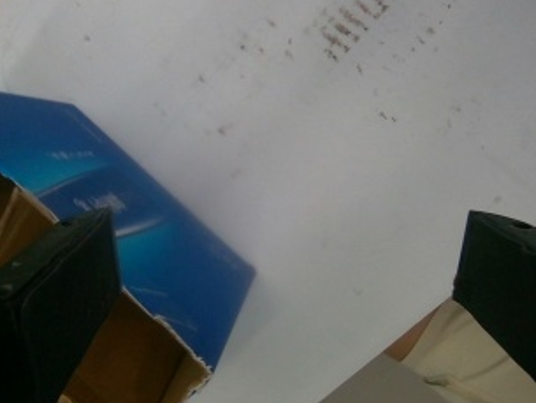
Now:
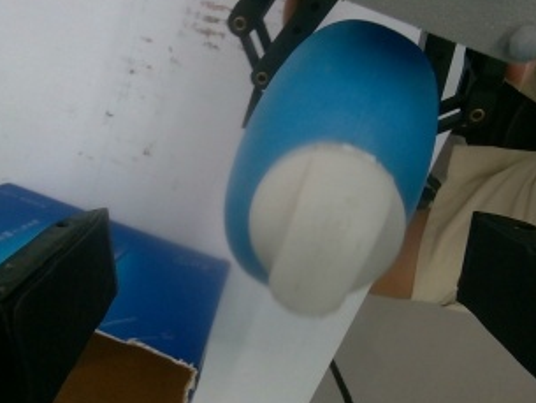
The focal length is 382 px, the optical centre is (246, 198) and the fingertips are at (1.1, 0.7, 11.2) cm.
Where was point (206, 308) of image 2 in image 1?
[228, 310]
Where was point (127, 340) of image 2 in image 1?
[155, 315]
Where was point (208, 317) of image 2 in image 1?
[229, 320]
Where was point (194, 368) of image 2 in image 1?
[209, 371]
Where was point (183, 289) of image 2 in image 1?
[212, 281]
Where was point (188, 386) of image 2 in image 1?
[195, 387]
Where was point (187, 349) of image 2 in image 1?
[206, 347]
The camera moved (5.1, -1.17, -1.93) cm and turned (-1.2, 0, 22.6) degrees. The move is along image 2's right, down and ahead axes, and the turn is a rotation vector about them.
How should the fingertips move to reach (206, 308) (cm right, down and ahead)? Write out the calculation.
In image 1: (228, 310)
Lens distortion: small
With the camera's turn undone = (228, 310) rotated by (1.2, 0, -22.6) degrees = (271, 300)
Parallax in x = 271 - 206 = 65 px
Pixels from centre = 271 - 246 = 25 px
Depth = (focal length · move right - pixels from centre · move ahead) / parallax = (382 · 5.1 - 25 · (-1.93)) / 65 = (1948.2 - (-48.25)) / 65 = 1996.45 / 65 = 30.7 cm
Right of the camera = (x - centre x) · depth / focal length = (206 - 246) · 30.7 / 382 = -3.2 cm
Down from the camera = (y - centre y) · depth / focal length = (308 - 198) · 30.7 / 382 = 8.8 cm
From the fingertips = (right, down, depth) - fingertips = (-3.2, 8.8, 30.7) - (1.1, 0.7, 11.2) = (-4.3, 8.1, 19.5) cm
Between the fingers? no
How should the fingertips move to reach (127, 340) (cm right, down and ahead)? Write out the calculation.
In image 1: (155, 315)
Lens distortion: small
With the camera's turn undone = (155, 315) rotated by (1.2, 0, -22.6) degrees = (206, 332)
Parallax in x = 206 - 127 = 79 px
Pixels from centre = 206 - 246 = -40 px
Depth = (focal length · move right - pixels from centre · move ahead) / parallax = (382 · 5.1 - (-40) · (-1.93)) / 79 = (1948.2 - 77.2) / 79 = 1871 / 79 = 23.7 cm
Right of the camera = (x - centre x) · depth / focal length = (127 - 246) · 23.7 / 382 = -7.4 cm
Down from the camera = (y - centre y) · depth / focal length = (340 - 198) · 23.7 / 382 = 8.8 cm
From the fingertips = (right, down, depth) - fingertips = (-7.4, 8.8, 23.7) - (1.1, 0.7, 11.2) = (-8.5, 8.1, 12.5) cm
Between the fingers? no
